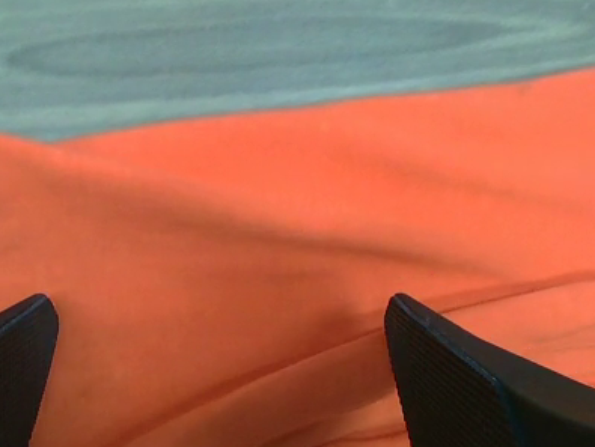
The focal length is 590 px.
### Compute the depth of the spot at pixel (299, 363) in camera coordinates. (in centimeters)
16.9 centimeters

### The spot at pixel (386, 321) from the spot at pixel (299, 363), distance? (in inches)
1.2 inches

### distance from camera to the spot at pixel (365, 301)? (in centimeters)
17.8 centimeters

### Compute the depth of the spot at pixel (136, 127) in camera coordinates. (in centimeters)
16.4 centimeters

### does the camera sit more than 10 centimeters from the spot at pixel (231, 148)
Yes

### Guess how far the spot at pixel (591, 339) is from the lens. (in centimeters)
19.0 centimeters

